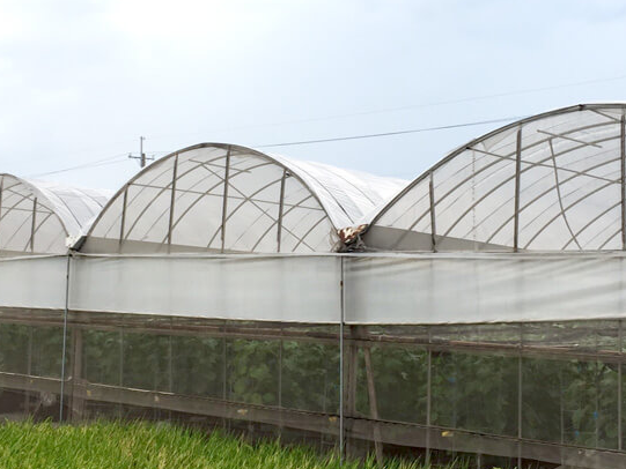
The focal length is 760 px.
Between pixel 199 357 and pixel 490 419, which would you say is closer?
pixel 490 419

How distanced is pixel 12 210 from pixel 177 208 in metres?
3.84

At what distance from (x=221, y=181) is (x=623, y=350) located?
536 cm

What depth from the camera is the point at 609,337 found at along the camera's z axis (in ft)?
22.8

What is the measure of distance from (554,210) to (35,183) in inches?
316

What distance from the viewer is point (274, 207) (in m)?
9.92

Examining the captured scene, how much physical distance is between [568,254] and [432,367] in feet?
5.81

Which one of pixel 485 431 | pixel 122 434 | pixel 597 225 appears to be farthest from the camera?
pixel 597 225

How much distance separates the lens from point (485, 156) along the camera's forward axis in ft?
25.6

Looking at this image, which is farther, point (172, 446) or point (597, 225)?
point (597, 225)

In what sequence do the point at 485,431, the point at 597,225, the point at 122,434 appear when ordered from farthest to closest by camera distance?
1. the point at 597,225
2. the point at 122,434
3. the point at 485,431

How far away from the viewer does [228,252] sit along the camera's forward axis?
9902 millimetres

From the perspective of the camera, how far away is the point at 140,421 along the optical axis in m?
9.71

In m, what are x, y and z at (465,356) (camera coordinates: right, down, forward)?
(1.50, 1.20, 7.43)

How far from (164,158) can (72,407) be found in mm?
3712

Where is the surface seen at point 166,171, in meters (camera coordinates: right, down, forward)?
(-1.95, -0.83, 9.99)

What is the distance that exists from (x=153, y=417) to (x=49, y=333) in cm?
239

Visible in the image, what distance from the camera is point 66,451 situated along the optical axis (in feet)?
25.6

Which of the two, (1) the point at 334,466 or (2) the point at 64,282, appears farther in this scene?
(2) the point at 64,282

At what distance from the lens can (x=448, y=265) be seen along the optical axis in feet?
24.5

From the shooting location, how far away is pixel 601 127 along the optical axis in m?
7.42

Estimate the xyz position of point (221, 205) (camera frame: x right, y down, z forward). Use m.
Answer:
(-1.22, -0.40, 10.11)

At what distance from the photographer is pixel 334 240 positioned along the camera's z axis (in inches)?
324
